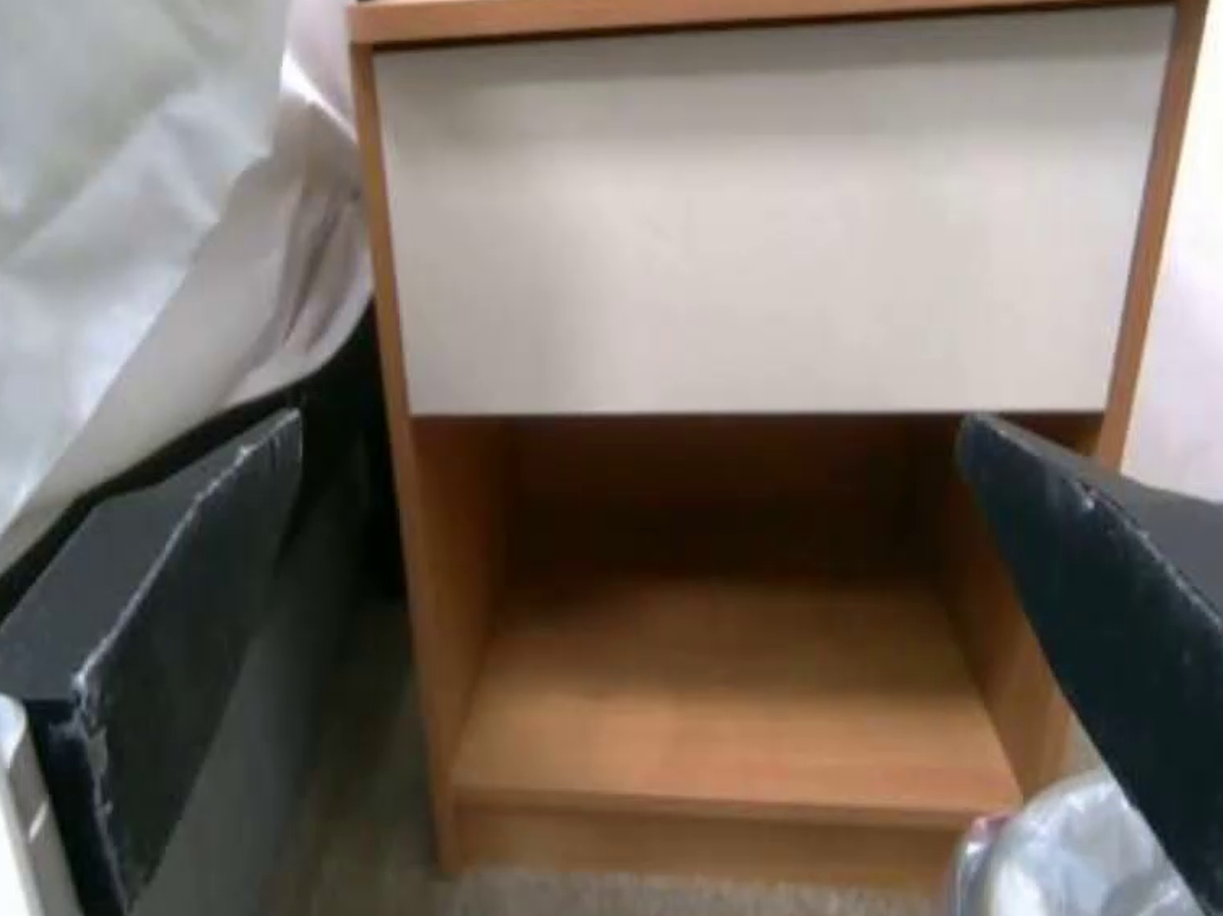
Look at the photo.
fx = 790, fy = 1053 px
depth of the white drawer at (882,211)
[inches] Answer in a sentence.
The estimated depth of the white drawer at (882,211) from the camera is 14.4 inches.
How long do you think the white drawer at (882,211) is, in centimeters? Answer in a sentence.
Measured end to end, the white drawer at (882,211) is approximately 34.9 centimeters.
